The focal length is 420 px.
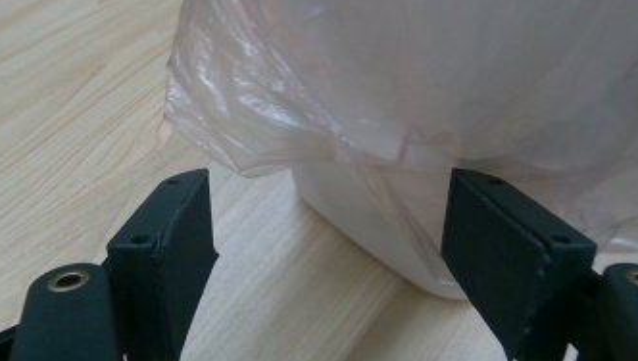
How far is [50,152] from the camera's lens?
0.691 ft

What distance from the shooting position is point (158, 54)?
0.848 ft

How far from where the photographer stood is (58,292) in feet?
0.21

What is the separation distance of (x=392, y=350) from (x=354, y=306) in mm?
21

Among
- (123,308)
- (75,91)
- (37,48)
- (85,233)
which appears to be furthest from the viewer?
(37,48)

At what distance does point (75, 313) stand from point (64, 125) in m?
0.20

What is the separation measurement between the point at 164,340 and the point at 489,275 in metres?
0.07

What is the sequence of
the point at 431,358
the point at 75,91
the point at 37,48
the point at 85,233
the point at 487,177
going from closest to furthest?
the point at 487,177
the point at 431,358
the point at 85,233
the point at 75,91
the point at 37,48

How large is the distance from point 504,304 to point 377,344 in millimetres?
81

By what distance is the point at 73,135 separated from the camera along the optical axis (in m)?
0.22

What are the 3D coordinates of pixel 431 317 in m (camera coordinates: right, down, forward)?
(0.043, 0.053, 0.162)

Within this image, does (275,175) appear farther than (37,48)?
No

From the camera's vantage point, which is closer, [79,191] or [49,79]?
[79,191]

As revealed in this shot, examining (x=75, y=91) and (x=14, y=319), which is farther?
(x=75, y=91)

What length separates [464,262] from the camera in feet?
0.33

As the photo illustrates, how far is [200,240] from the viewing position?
9.8 centimetres

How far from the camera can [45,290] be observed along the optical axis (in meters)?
0.07

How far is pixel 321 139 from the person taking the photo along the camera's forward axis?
0.11 metres

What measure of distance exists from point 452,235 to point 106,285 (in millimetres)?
79

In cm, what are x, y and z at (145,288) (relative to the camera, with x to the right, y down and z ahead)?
(-3.1, 2.0, 7.3)

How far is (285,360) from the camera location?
15.2 cm

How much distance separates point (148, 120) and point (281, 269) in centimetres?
11.7

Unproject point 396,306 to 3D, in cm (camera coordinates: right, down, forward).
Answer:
(3.0, 5.0, 16.4)
